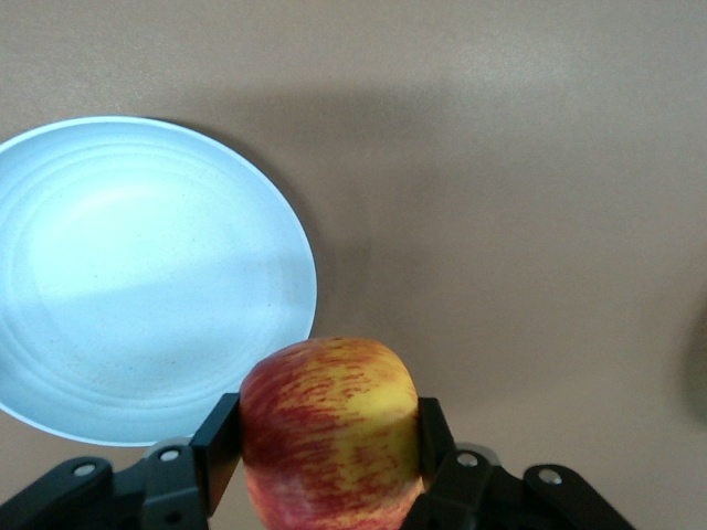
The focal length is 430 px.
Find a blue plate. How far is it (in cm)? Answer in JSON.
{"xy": [158, 264], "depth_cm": 25.9}
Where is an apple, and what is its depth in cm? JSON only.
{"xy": [329, 403], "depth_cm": 13.1}
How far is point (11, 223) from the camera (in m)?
0.228
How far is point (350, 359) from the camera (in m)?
0.143
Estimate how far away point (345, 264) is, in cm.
29.5
